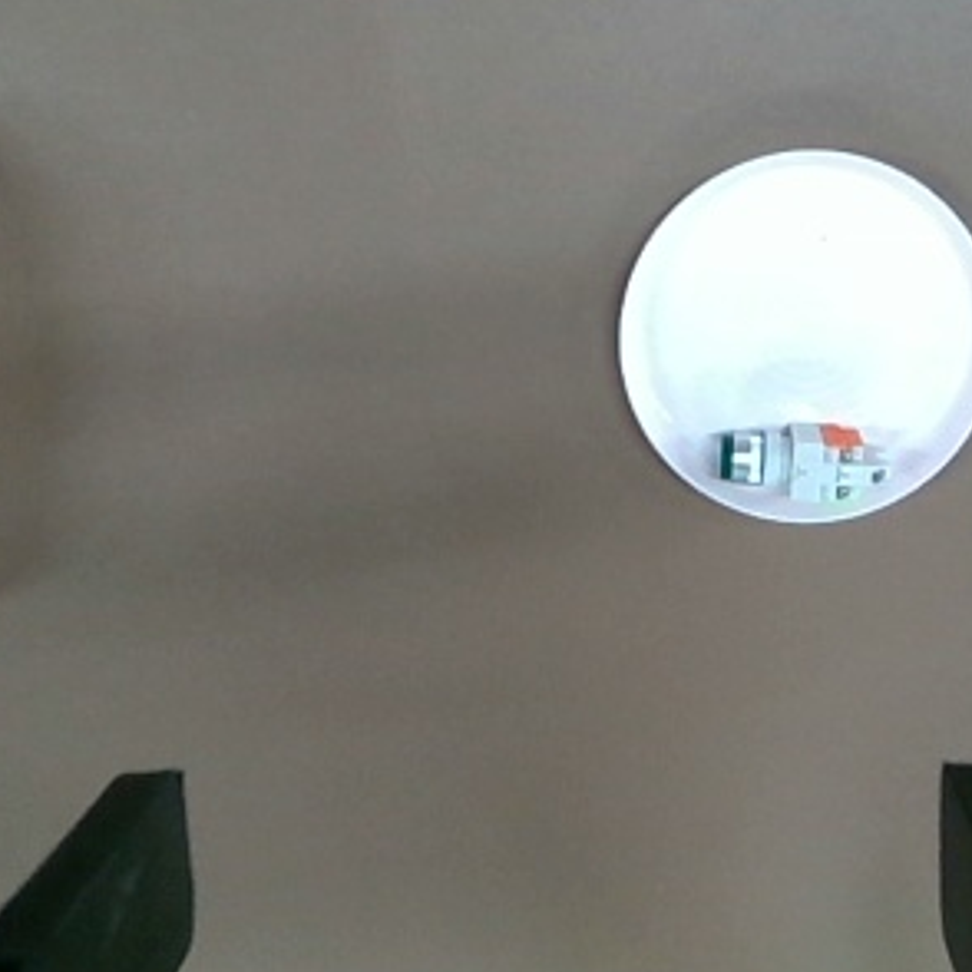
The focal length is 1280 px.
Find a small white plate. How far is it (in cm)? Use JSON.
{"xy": [808, 289], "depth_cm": 63.4}
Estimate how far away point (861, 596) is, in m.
0.67
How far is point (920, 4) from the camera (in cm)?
61.2
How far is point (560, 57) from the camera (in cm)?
62.0
